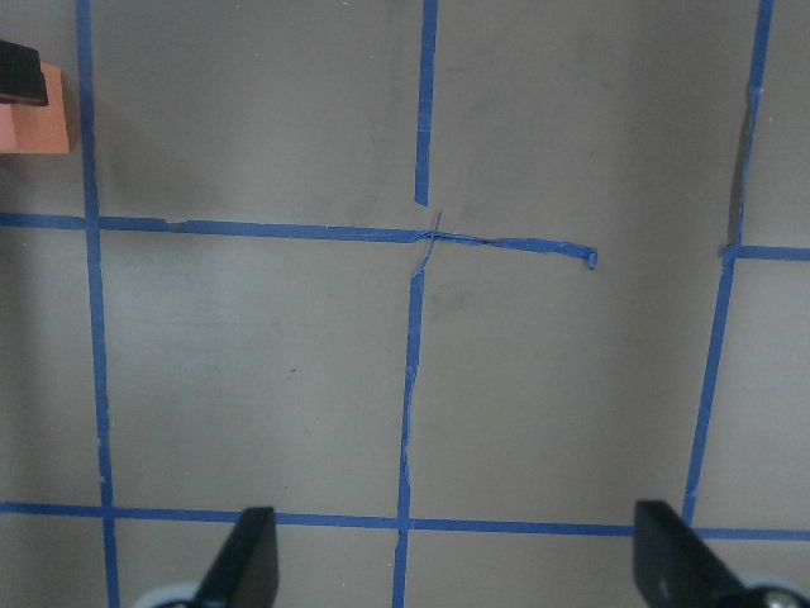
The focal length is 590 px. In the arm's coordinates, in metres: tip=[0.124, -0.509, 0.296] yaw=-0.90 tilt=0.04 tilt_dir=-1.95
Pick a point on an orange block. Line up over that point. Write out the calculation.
Orange block: pixel (32, 129)
Going straight down, the gripper lands at: (419, 328)
Gap right in the picture ≈ -0.252 m
Gap up in the picture ≈ 0.147 m
Picture right, in the arm's axes = (cos(yaw), sin(yaw)) = (cos(-0.90), sin(-0.90)) = (0.622, -0.783)
Picture up, in the arm's axes = (-sin(yaw), cos(yaw)) = (0.783, 0.622)
Move = gap right × picture right + gap up × picture up = -0.252 × (0.622, -0.783) + 0.147 × (0.783, 0.622) = (-0.042, 0.289) m
Goal = tip + move = (0.124, -0.509) + (-0.042, 0.289) = (0.082, -0.220) m
Distance to move = √((-0.042)² + 0.289²) = 0.292 m
Lined up to begin with (within 0.02 m)? 0.292 ≥ 0.02, so no
